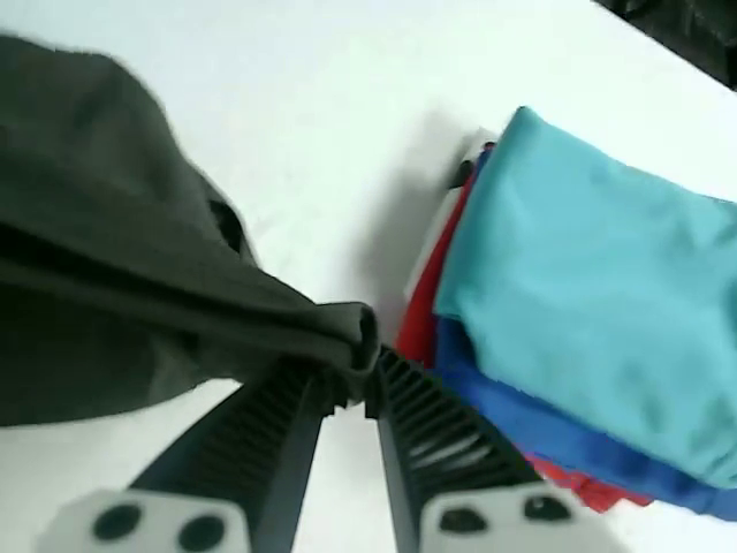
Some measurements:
Q: whether the point at (99,519) is farther from the viewer than the point at (357,104)
Reply YES or NO.
A: NO.
Q: Compute the depth of the point at (455,431) in camera coordinates. Use a full sentence.
A: The point at (455,431) sits 98 millimeters from the camera.
Q: how far away is the point at (221,513) from the camera in this shot
Use a full sentence.
A: From where the picture was taken, the point at (221,513) is about 73 millimeters away.
